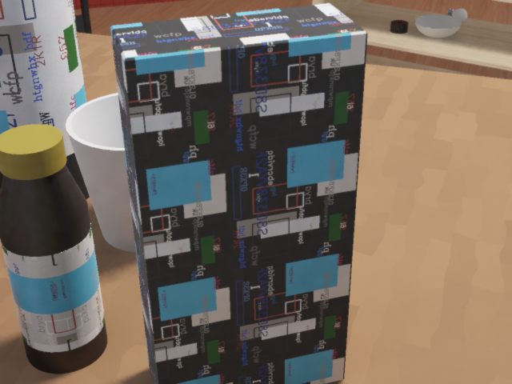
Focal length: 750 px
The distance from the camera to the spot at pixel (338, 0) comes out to 2.006 meters.
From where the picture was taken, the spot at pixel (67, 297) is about 0.365 meters away.
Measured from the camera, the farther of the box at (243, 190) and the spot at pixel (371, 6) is the spot at pixel (371, 6).
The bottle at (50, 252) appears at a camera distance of 0.350 meters.
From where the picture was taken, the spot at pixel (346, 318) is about 0.360 meters away.
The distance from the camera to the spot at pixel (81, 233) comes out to 0.358 meters.
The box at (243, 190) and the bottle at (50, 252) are 0.104 meters apart.
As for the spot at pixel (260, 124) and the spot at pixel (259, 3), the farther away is the spot at pixel (259, 3).
